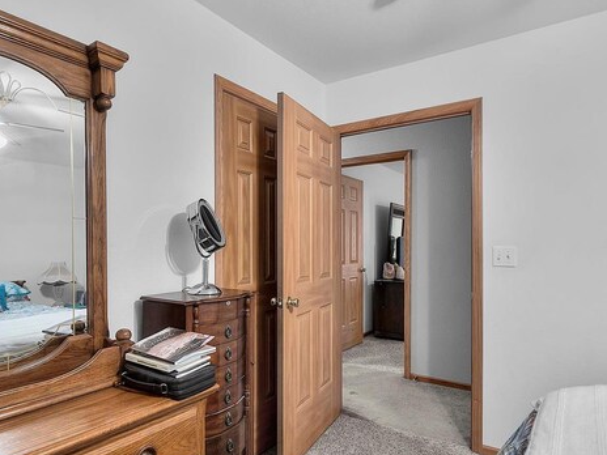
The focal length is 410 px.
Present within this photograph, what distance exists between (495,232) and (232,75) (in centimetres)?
181

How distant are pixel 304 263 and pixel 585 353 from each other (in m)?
1.61

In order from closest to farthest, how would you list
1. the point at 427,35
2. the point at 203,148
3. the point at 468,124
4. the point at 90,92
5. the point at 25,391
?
the point at 25,391 → the point at 90,92 → the point at 203,148 → the point at 427,35 → the point at 468,124

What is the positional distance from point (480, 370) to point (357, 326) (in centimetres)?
271

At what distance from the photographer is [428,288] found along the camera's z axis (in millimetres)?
3951

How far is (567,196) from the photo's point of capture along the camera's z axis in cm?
237

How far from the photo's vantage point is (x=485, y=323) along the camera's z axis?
100 inches

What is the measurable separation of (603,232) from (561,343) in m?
0.65

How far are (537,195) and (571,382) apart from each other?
3.49ft

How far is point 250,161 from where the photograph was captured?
2449 mm

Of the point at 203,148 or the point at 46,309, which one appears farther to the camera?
the point at 203,148

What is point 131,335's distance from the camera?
161 cm

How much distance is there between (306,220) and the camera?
2463mm

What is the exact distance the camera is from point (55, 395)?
1.23 metres

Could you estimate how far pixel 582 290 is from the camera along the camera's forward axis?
7.60 feet

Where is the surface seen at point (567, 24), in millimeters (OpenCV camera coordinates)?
(1463, -1130, 2416)

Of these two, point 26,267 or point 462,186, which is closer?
point 26,267

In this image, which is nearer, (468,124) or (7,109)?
(7,109)

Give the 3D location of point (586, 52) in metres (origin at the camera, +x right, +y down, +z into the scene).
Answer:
(1.54, -0.95, 2.37)

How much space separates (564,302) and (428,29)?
1.73 metres

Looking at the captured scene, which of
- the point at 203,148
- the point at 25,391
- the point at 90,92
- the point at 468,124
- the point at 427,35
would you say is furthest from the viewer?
the point at 468,124

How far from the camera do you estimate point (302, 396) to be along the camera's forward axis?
2.37 metres

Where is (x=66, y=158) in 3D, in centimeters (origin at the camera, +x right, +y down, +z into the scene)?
(-84, -24, 142)
